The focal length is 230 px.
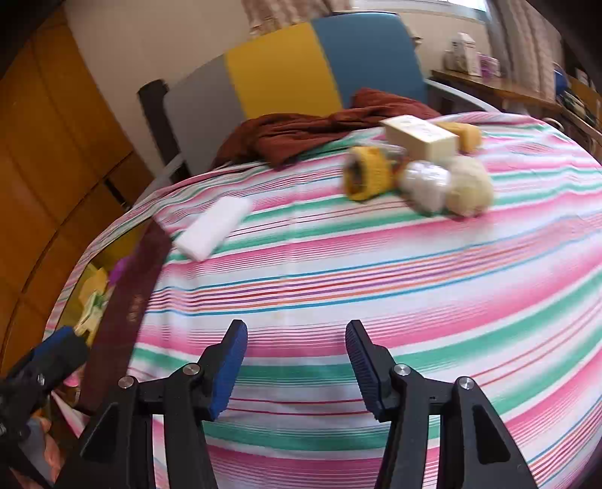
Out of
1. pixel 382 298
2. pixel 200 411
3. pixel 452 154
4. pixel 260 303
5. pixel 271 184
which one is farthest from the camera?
pixel 271 184

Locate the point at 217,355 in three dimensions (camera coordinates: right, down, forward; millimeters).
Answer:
(-32, 38, 86)

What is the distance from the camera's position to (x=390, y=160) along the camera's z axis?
201 millimetres

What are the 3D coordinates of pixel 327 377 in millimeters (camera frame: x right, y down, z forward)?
(20, 71, 130)

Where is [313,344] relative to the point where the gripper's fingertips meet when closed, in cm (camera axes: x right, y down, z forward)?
(1.1, 1.9, 1.9)

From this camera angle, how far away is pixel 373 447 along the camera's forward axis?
0.09m

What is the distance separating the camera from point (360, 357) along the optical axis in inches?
3.58

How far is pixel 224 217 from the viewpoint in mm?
258

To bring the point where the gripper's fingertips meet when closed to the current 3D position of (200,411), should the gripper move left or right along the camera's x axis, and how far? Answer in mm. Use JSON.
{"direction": "left", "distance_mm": 33}

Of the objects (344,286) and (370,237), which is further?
(370,237)

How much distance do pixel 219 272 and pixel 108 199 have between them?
4.102ft

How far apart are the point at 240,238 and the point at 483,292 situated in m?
0.24

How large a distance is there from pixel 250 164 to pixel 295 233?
0.23 metres

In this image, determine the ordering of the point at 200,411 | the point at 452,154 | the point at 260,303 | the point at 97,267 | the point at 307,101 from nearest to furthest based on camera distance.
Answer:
the point at 200,411, the point at 260,303, the point at 452,154, the point at 97,267, the point at 307,101

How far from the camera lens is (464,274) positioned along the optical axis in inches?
5.63

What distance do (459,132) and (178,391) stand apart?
38.6 centimetres

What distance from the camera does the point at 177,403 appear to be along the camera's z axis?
0.06 meters

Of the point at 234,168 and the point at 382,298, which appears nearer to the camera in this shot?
the point at 382,298

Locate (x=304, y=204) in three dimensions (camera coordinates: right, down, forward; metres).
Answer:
(0.010, -0.067, 0.260)

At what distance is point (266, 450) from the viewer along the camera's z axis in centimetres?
10.6

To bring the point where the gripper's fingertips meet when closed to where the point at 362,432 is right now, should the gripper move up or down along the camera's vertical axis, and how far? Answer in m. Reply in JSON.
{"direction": "down", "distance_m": 0.060}

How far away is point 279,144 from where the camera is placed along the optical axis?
32.5 centimetres

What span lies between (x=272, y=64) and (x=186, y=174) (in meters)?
0.66

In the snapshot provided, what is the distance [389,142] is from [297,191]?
0.15m

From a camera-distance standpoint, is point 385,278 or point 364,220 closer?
point 385,278

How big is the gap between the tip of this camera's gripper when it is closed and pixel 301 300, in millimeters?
48

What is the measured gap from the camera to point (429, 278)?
0.15 meters
